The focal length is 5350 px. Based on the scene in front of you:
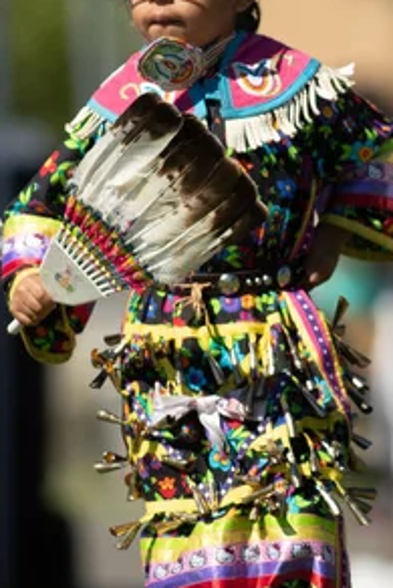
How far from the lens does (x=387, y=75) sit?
160ft

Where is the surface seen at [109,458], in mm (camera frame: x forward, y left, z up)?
(10290, 167, -316)

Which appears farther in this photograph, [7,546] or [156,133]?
[7,546]

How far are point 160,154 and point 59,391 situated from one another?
14225mm

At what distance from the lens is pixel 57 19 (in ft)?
162

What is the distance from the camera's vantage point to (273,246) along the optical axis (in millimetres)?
9921

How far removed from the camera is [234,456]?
32.0ft

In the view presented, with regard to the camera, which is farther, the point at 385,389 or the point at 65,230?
the point at 385,389

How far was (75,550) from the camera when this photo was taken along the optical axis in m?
21.5

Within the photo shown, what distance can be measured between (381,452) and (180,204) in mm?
21167

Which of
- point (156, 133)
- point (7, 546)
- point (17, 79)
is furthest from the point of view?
point (17, 79)

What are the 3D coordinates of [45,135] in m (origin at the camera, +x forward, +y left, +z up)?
(19.71, 0.56, 0.58)

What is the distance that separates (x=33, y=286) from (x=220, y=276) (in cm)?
35

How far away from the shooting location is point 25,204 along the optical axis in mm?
10090

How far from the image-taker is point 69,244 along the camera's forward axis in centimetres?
969

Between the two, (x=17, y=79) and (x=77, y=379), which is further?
(x=17, y=79)

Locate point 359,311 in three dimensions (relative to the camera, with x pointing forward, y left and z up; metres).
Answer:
(27.88, -0.85, -0.09)

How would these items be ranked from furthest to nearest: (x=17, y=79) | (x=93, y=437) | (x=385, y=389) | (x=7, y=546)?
(x=17, y=79) > (x=93, y=437) > (x=385, y=389) > (x=7, y=546)

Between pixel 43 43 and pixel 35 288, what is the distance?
3957cm

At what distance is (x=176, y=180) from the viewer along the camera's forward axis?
375 inches

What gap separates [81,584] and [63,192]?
38.1 ft

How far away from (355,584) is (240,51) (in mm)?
9524

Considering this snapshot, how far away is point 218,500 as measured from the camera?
9.74m
